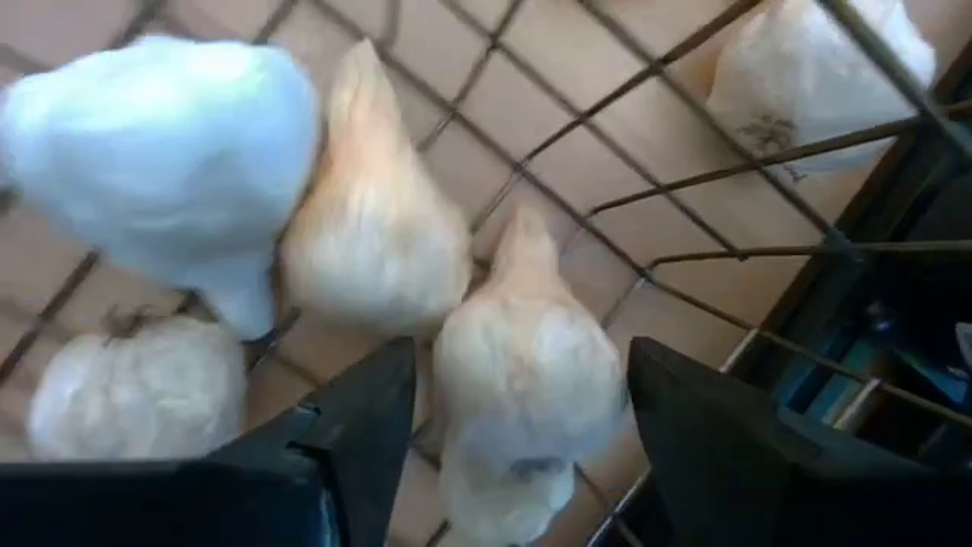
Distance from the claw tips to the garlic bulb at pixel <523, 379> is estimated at 0.020 m.
